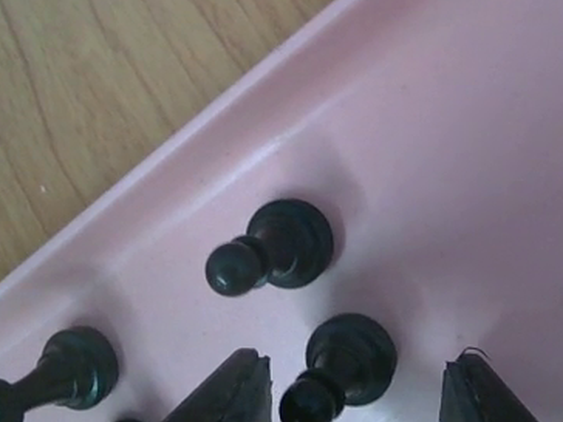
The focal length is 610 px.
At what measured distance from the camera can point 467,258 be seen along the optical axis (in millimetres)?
95

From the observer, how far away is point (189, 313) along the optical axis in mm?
123

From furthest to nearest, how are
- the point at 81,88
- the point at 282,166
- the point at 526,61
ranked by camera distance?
1. the point at 81,88
2. the point at 282,166
3. the point at 526,61

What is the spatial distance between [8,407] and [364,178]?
76 mm

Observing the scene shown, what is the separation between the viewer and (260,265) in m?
0.091

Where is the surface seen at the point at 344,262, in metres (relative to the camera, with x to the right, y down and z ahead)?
(0.011, 0.009, 0.105)

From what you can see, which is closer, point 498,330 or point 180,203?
point 498,330

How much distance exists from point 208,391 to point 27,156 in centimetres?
8.6

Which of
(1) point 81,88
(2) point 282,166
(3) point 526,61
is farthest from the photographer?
(1) point 81,88

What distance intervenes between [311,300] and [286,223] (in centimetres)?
1.7

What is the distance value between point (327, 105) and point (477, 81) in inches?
0.99

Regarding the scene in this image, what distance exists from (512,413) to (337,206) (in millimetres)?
46

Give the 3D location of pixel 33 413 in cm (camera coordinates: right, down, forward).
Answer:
(-5.7, 4.6, 15.0)

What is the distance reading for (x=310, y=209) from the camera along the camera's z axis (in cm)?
10.4

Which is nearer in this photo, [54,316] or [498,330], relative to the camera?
[498,330]

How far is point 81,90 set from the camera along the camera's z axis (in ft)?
0.430

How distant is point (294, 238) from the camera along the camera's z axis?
0.331 ft

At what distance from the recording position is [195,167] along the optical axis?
11.0 centimetres

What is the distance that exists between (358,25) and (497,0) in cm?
2.1

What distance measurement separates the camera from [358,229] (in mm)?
103

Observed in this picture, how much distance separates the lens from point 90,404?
0.133m

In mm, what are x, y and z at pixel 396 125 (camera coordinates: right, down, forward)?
(19, -14, 97)

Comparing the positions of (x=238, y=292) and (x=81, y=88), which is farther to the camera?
(x=81, y=88)
